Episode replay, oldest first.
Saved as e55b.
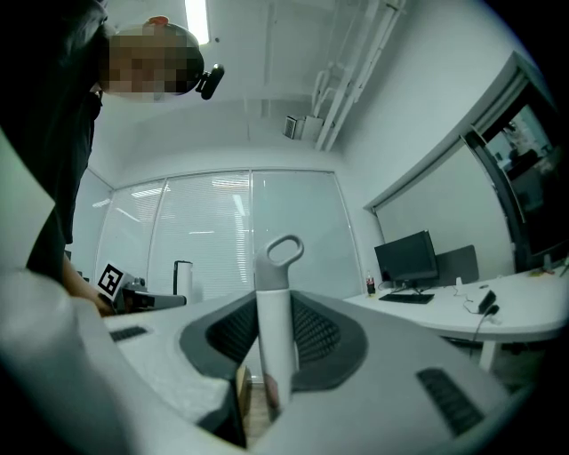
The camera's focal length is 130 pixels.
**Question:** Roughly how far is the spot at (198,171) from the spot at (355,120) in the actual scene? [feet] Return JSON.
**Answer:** {"value_ft": 7.3}

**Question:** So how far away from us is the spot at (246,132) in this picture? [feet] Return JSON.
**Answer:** {"value_ft": 6.0}

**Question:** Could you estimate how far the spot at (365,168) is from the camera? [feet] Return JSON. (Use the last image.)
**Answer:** {"value_ft": 4.8}

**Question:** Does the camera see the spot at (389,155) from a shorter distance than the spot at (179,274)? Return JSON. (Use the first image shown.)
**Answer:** {"value": false}

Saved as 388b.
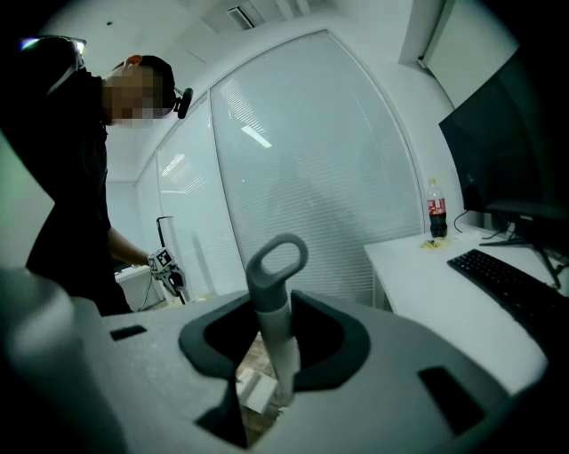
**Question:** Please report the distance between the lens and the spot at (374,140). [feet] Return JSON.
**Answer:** {"value_ft": 1.7}

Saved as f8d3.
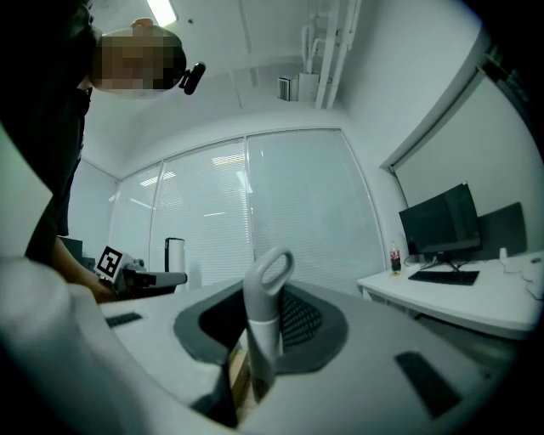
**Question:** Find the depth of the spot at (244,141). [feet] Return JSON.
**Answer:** {"value_ft": 4.3}

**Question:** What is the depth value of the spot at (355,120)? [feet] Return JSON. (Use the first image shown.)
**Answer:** {"value_ft": 4.6}

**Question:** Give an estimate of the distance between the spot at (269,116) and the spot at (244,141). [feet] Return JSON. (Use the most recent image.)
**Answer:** {"value_ft": 1.6}

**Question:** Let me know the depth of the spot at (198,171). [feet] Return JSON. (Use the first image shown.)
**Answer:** {"value_ft": 4.9}

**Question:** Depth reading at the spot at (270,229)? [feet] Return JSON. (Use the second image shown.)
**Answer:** {"value_ft": 2.8}

